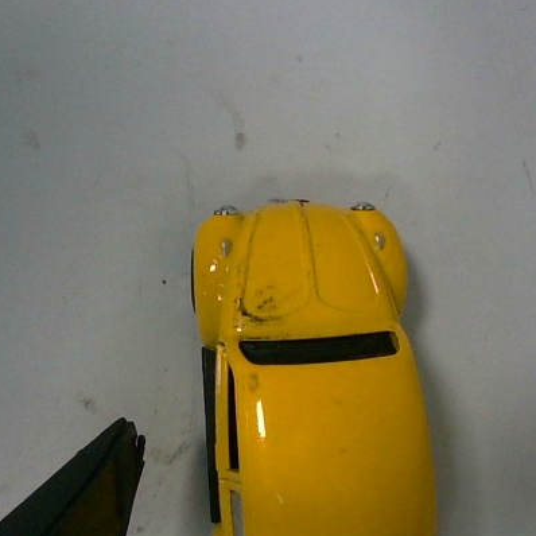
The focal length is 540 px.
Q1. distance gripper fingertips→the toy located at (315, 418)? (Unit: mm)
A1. 6 mm

